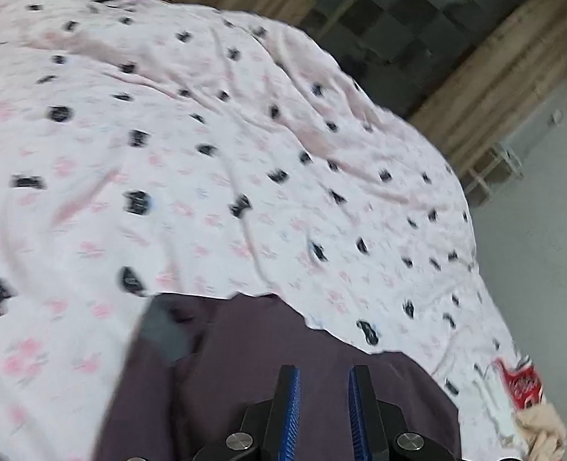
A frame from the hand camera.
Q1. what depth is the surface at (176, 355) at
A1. 17.3 cm.

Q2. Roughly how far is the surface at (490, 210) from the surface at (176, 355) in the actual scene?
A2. 219.4 cm.

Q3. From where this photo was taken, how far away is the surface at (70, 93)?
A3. 39.8 cm.

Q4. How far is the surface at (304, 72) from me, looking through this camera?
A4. 74.9 cm.

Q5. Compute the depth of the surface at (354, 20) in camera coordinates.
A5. 170.6 cm.

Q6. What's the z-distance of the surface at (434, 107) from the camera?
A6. 188.4 cm.

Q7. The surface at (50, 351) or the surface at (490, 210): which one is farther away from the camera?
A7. The surface at (490, 210).

